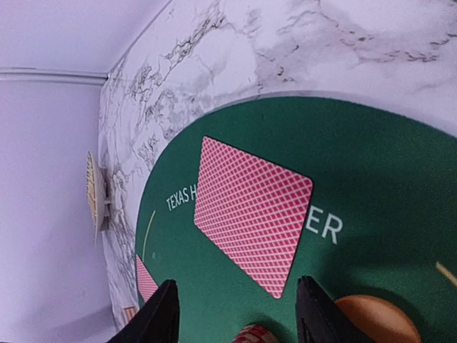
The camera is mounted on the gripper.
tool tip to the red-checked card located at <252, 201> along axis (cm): 4.8
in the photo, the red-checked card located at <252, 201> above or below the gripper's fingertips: above
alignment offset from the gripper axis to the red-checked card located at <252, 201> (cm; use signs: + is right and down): [0.8, -1.1]
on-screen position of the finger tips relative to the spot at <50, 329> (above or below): above
